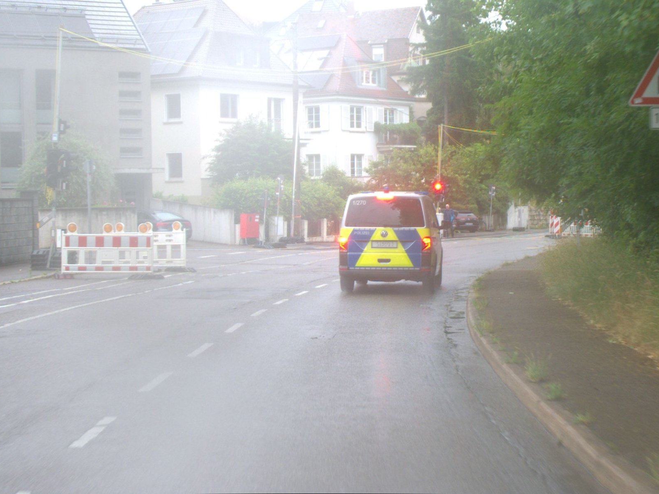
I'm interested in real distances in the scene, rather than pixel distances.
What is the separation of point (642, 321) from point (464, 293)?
10722mm

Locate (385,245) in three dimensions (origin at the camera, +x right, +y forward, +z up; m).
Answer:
(1.05, 26.46, 0.02)

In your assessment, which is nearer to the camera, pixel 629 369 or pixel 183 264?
pixel 629 369

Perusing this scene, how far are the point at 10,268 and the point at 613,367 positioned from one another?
22866mm

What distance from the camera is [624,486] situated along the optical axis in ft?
25.3

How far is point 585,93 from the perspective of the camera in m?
16.6

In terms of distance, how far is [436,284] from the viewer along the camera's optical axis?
2667cm

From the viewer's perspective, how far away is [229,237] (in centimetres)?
5766

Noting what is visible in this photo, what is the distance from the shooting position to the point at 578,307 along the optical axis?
70.3 ft

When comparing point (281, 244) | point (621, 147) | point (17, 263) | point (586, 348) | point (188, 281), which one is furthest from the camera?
point (281, 244)

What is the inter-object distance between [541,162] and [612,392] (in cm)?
671

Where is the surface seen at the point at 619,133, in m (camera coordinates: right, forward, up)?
(3.53, 17.23, 1.38)

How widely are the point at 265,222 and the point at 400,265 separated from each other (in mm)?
30641

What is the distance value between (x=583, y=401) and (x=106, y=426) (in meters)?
3.64

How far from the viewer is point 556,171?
57.4 feet

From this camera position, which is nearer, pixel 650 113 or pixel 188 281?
pixel 650 113

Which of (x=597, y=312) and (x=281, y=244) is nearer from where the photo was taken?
(x=597, y=312)

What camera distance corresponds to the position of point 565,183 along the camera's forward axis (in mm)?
20155

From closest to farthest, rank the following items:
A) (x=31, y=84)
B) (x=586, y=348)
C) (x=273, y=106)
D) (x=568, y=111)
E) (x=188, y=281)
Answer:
(x=586, y=348) < (x=568, y=111) < (x=188, y=281) < (x=31, y=84) < (x=273, y=106)

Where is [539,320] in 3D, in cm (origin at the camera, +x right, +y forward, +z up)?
(279, 1878, -96)

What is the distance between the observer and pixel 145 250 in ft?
109

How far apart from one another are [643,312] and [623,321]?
0.77 metres

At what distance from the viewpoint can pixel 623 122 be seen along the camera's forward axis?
664 inches
